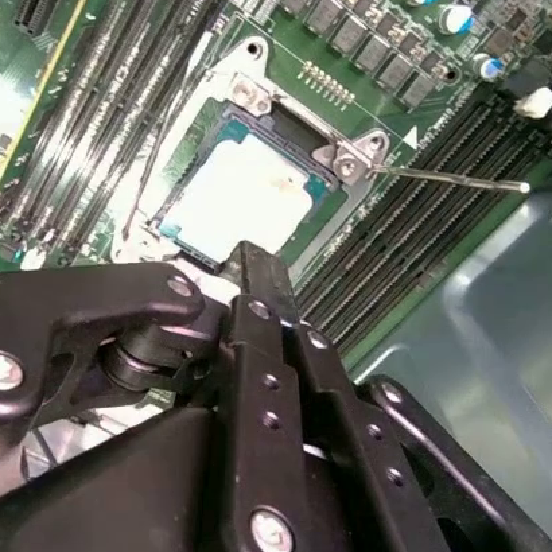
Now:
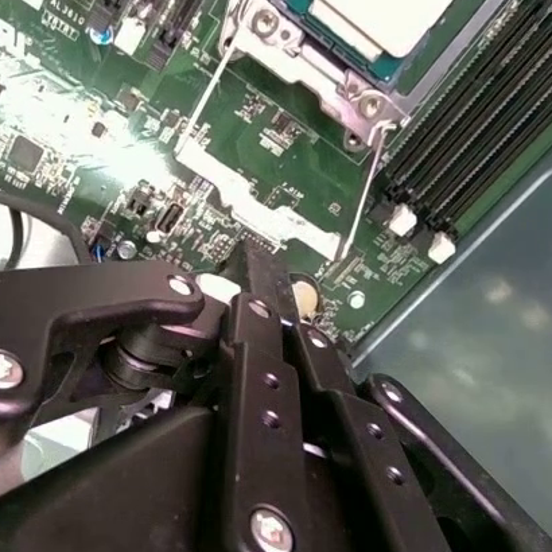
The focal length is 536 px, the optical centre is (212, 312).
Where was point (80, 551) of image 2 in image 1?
on the gripper
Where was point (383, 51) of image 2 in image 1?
hidden
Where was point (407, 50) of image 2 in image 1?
hidden
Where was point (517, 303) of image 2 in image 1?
hidden
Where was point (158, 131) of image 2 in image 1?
hidden
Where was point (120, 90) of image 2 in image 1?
hidden
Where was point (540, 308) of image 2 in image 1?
hidden
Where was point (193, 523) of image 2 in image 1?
on the gripper
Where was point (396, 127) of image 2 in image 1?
hidden
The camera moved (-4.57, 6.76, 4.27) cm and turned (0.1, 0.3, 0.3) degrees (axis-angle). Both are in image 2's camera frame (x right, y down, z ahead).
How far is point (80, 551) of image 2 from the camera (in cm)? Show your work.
Match in image 1: it moves with the camera, so can't triangulate
Depth ~ 5.9 cm
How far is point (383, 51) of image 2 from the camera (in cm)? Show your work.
Match in image 1: hidden, so can't triangulate
Depth ~ 17.7 cm
